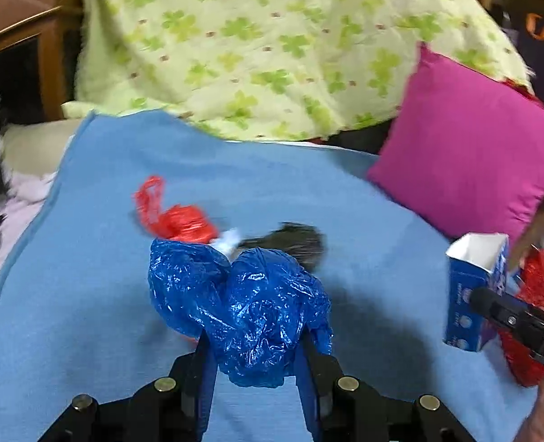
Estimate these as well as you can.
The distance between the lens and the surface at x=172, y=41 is 72 cm.
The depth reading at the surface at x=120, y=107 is 79 cm.
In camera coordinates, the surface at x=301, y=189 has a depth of 54 cm.
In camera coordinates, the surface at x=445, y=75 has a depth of 43 cm.
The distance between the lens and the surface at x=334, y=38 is 79 cm.
